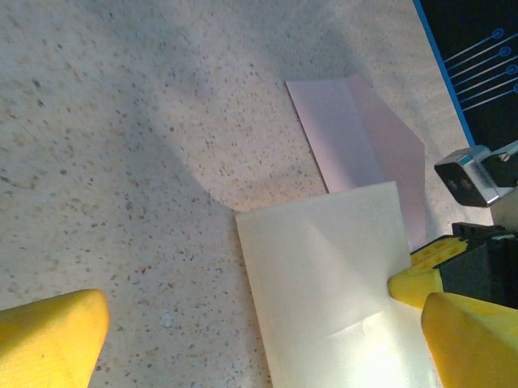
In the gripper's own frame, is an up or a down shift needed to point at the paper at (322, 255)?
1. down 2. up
1.

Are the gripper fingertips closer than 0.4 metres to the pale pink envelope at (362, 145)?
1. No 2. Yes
2.

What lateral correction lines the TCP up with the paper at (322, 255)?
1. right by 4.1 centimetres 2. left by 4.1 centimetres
1.

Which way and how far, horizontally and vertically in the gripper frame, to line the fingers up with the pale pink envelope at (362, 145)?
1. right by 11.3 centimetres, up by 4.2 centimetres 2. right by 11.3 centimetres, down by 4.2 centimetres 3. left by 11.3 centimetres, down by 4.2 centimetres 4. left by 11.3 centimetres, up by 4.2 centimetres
2.

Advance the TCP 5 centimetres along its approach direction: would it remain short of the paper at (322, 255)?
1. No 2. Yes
2.

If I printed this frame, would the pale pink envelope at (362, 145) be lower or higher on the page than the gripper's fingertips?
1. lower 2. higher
2.

